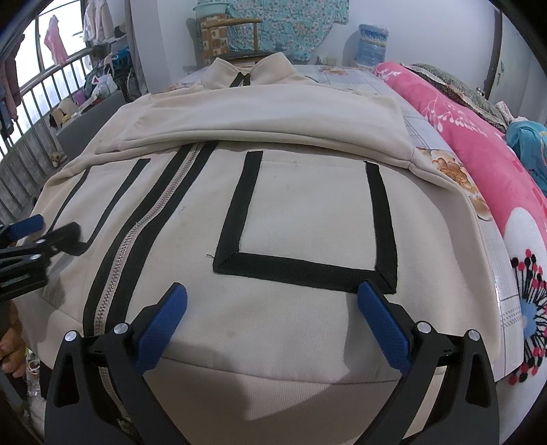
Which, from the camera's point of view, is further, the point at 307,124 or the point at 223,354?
the point at 307,124

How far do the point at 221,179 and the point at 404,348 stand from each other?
16.7cm

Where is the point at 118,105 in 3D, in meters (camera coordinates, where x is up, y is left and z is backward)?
(0.812, 1.024, -0.956)

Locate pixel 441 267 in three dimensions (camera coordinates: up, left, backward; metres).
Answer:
(-0.029, -0.120, -0.111)

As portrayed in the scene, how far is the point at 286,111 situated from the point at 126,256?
0.664ft

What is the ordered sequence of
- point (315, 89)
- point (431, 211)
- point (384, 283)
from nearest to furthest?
point (384, 283), point (431, 211), point (315, 89)

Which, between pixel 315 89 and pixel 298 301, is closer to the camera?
pixel 298 301

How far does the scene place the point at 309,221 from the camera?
5.52 inches

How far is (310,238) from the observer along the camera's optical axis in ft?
0.434

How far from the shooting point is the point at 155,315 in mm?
76

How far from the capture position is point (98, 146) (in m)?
0.210

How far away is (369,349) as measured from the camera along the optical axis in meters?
0.090

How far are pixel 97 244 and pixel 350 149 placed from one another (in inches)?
9.24

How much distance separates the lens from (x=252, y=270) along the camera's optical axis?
11.8 centimetres

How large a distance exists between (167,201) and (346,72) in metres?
0.594

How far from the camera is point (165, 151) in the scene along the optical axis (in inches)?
7.89

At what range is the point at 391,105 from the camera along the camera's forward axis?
0.805ft
